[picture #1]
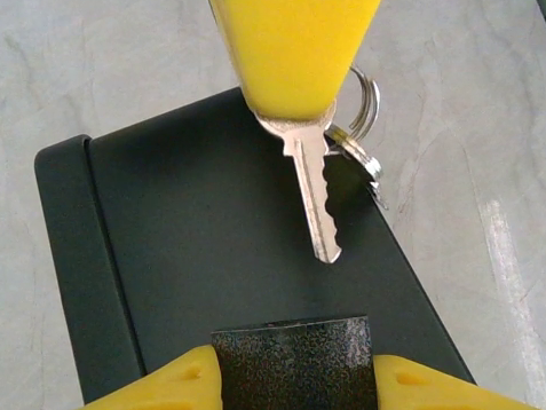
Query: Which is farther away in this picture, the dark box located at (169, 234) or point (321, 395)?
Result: the dark box located at (169, 234)
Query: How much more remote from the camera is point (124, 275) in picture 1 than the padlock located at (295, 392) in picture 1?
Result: 34 millimeters
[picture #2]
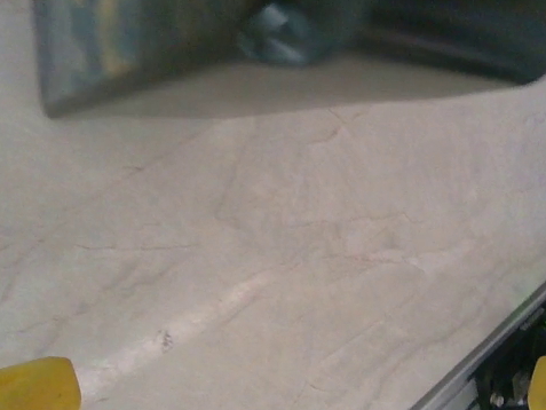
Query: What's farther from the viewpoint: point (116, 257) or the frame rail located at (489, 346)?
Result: the frame rail located at (489, 346)
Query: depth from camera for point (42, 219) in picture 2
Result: 202 millimeters
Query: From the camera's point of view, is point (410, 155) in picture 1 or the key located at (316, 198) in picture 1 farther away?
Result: point (410, 155) in picture 1
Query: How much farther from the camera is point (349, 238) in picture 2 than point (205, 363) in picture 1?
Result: 220 millimeters
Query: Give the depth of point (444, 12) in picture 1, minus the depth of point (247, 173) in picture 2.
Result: 109 millimeters
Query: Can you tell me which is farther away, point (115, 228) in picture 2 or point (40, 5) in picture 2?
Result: point (115, 228) in picture 2
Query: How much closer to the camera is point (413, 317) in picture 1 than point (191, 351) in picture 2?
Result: 144 millimeters
